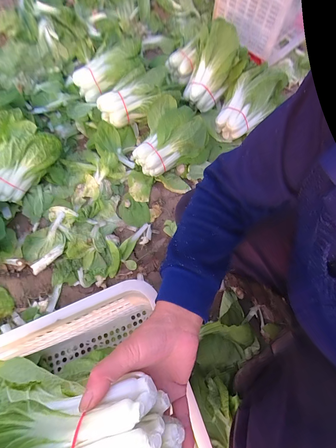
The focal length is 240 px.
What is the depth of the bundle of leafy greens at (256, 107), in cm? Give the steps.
Edge pixels: (272, 66), (228, 141)
Actual size ≈ 30.5 cm
Size in the image = sqrt((272 - 228)^2 + (141 - 66)^2) = 87 px
Distance from the camera = focal length * actual size / size in the image = 240 * 30.5 / 87 = 84.1 cm
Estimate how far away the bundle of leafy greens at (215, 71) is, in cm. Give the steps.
Edge pixels: (234, 27), (200, 111)
Actual size ≈ 33.0 cm
Size in the image = sqrt((234 - 200)^2 + (111 - 27)^2) = 91 px
Distance from the camera = focal length * actual size / size in the image = 240 * 33.0 / 91 = 87.0 cm
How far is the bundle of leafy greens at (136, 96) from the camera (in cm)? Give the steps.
Edge pixels: (98, 108), (167, 71)
Actual size ≈ 27.5 cm
Size in the image = sqrt((167 - 98)^2 + (108 - 71)^2) = 78 px
Distance from the camera = focal length * actual size / size in the image = 240 * 27.5 / 78 = 84.6 cm
